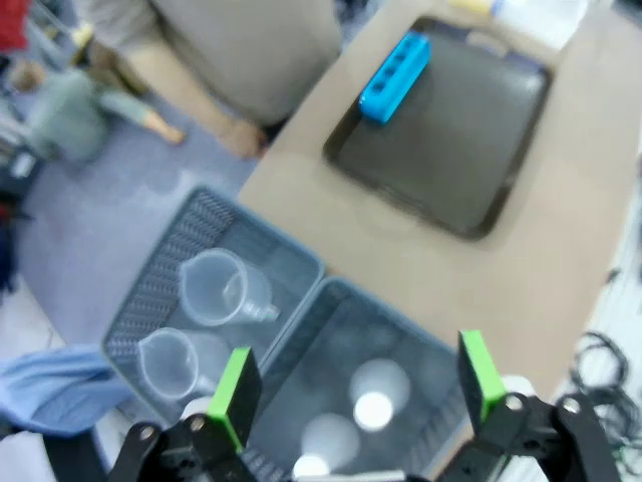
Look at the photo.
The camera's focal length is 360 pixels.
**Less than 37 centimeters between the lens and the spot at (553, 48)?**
nope

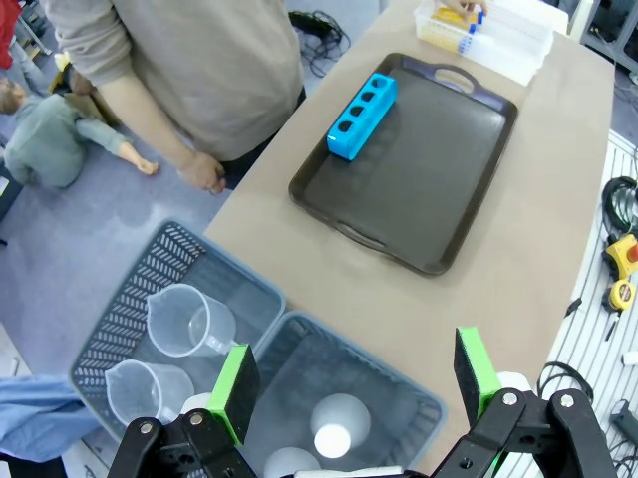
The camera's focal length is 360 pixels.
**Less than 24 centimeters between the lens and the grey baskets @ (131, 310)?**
nope

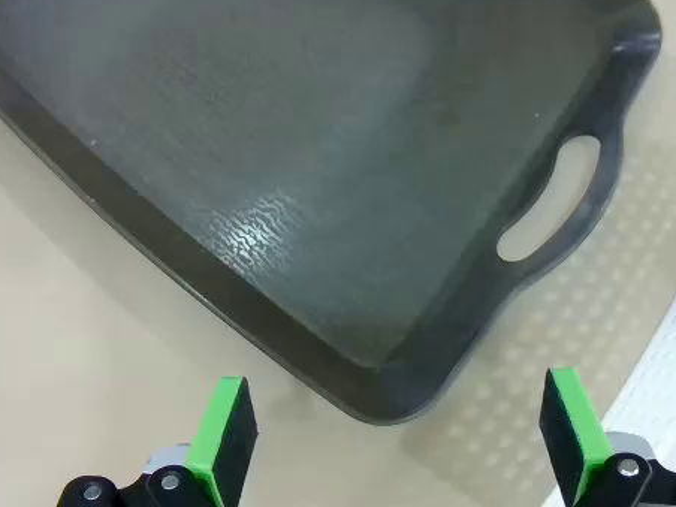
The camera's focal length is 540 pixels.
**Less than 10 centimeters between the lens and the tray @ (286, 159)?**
nope

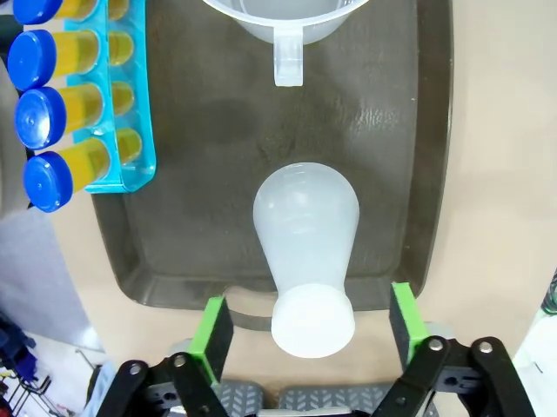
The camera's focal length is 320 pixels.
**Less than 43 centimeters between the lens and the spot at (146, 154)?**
yep

